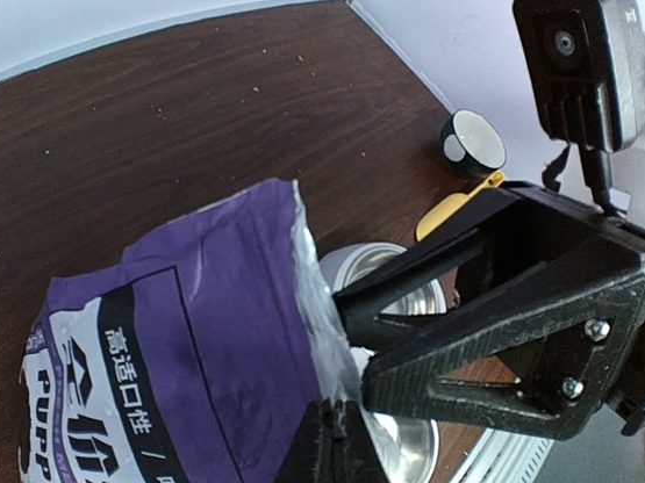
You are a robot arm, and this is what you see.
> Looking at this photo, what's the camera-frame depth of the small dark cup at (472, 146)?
Measured from the camera, the small dark cup at (472, 146) is 55.2 cm away.
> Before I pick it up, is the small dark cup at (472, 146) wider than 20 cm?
No
